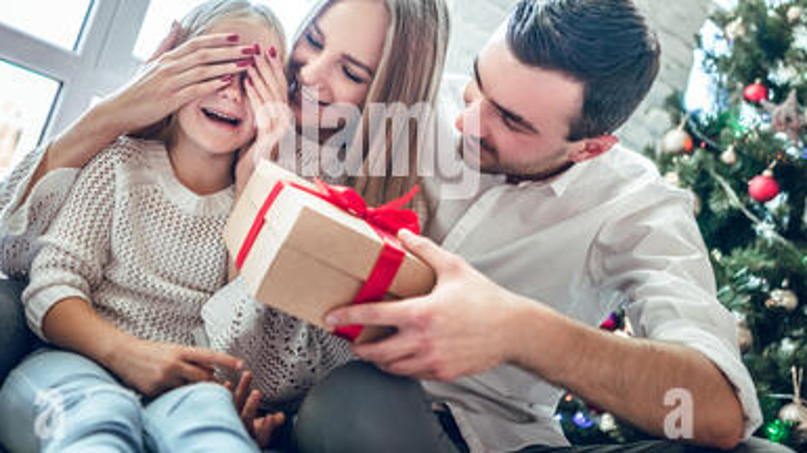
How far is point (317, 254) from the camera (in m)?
0.771
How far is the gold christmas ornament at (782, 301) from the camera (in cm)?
171.9
